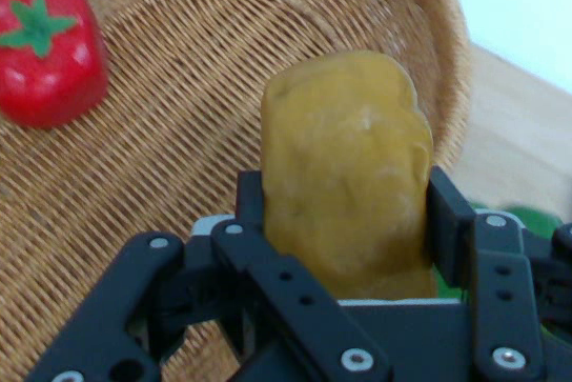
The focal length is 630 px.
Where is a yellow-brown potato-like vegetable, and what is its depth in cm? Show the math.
Location: (347, 166)
Edges: (262, 178), (429, 173)
Apparent span = √((429 - 262)² + (178 - 173)²) = 167 px
Physical span ≈ 4.4 cm
Depth = focal length · physical span / apparent span = 630 · 4.4 / 167 = 16.6 cm
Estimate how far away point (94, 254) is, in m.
0.35
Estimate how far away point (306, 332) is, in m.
0.10
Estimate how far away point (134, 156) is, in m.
0.37
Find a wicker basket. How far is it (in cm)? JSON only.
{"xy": [164, 151], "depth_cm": 36.8}
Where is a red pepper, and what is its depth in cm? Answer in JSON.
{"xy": [37, 51], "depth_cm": 34.0}
